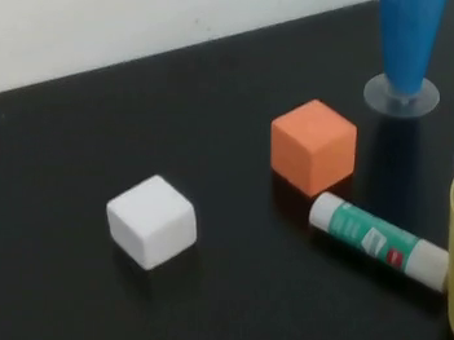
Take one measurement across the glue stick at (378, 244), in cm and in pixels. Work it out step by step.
Physical span ≈ 2.0 cm
Opposite edges: (373, 256), (389, 223)
Span in the image = √((389 - 373)² + (256 - 223)²) = 37 px
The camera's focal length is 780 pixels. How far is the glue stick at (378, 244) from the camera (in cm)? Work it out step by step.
Distance = focal length · physical span / span in the image = 780 · 2.0 / 37 = 42.2 cm
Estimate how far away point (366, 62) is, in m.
0.601
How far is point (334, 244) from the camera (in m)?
0.436
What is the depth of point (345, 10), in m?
0.675
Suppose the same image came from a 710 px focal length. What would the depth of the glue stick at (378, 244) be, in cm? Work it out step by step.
Distance = focal length · physical span / span in the image = 710 · 2.0 / 37 = 38.4 cm
